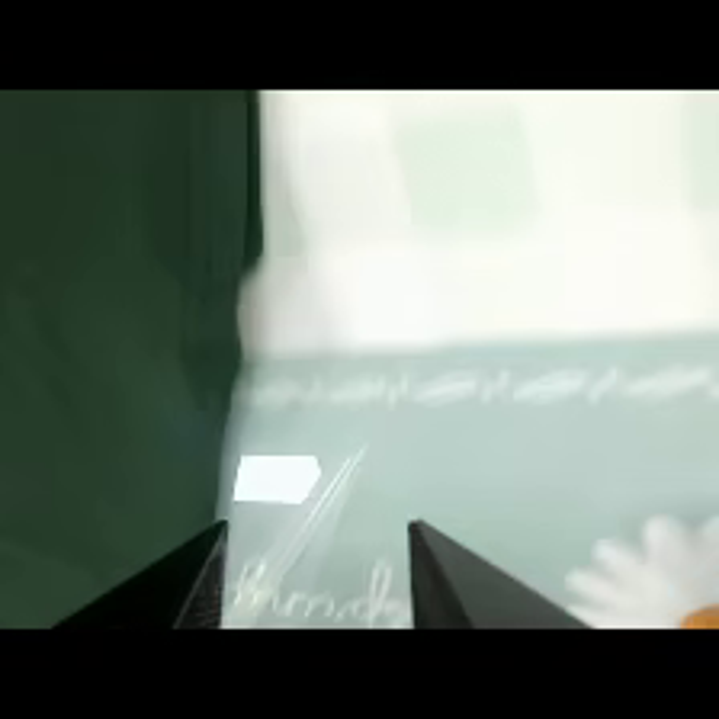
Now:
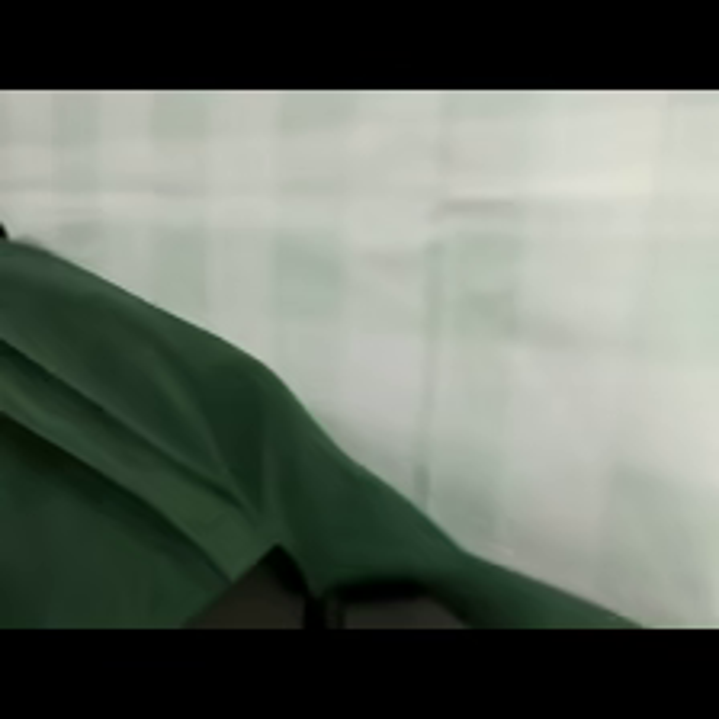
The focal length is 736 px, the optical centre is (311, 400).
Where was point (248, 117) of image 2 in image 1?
out of view
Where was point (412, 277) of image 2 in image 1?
out of view
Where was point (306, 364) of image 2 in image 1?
out of view
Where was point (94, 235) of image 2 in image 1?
out of view
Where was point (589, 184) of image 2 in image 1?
out of view
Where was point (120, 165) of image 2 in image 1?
out of view
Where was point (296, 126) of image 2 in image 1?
out of view
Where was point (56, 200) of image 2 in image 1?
out of view
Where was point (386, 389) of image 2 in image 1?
out of view
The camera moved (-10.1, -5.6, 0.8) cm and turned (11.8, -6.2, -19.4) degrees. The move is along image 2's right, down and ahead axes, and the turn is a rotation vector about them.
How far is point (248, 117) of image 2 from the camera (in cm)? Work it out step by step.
Same point in image 1: out of view, so can't triangulate
Estimated depth ≈ 33.1 cm
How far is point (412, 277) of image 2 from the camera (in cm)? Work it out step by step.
Same point in image 1: out of view, so can't triangulate
Estimated depth ≈ 30.0 cm
